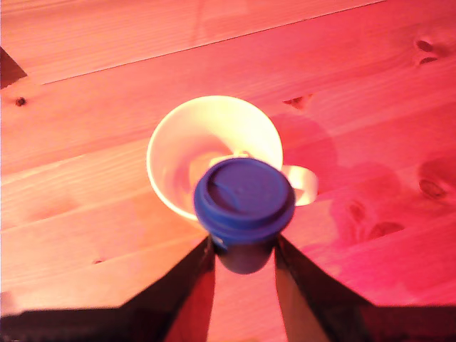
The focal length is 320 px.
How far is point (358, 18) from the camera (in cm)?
32.4
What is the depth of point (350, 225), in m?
0.26
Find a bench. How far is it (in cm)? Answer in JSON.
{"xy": [85, 179], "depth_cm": 26.7}
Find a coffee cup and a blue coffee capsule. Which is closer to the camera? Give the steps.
Coffee cup: pixel (206, 154), depth ≈ 25.7 cm
Blue coffee capsule: pixel (244, 202), depth ≈ 9.2 cm
Compare the depths: 9.2 < 25.7
Answer: blue coffee capsule
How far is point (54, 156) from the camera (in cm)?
27.3
